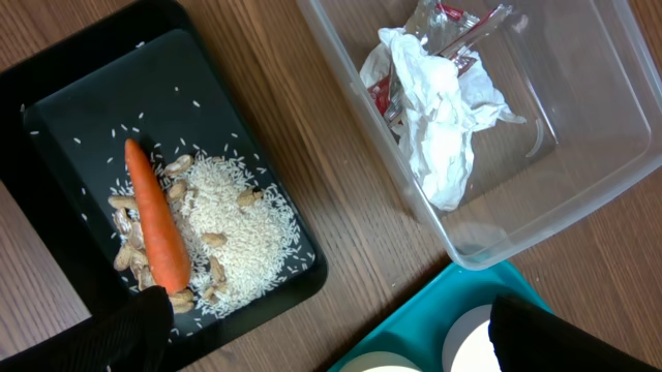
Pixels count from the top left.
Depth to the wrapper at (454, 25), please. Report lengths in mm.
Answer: Maybe 289 mm.
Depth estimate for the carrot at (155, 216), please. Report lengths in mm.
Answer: The depth is 279 mm.
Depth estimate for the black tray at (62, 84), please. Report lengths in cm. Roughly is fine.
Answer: 29 cm or so.
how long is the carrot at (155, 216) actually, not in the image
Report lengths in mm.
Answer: I'd put the carrot at (155, 216) at 136 mm.
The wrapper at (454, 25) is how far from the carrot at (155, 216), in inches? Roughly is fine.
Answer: It's about 12 in.
